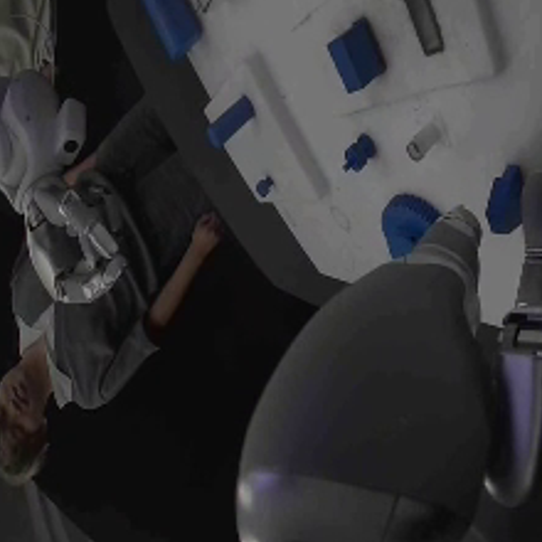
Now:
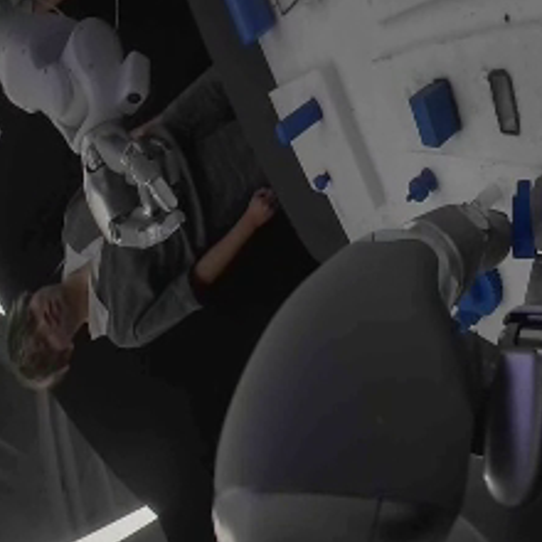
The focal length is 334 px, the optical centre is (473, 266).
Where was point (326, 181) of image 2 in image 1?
[269, 186]
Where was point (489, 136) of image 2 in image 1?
[414, 65]
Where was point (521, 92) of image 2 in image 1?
[438, 0]
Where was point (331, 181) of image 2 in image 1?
[274, 184]
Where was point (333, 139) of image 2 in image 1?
[267, 131]
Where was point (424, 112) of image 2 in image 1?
[344, 55]
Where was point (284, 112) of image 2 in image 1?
[215, 115]
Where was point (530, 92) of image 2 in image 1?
out of view
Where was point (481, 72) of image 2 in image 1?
out of view
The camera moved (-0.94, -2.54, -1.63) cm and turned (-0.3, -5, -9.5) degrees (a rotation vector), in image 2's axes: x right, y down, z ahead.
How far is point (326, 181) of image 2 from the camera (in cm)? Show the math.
Same point in image 1: (269, 186)
Lens distortion: too large to triangulate
Depth by eye ≈ 30.2 cm
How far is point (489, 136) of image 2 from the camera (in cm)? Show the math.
Same point in image 1: (414, 65)
Lens distortion: too large to triangulate
Depth by eye ≈ 15.3 cm
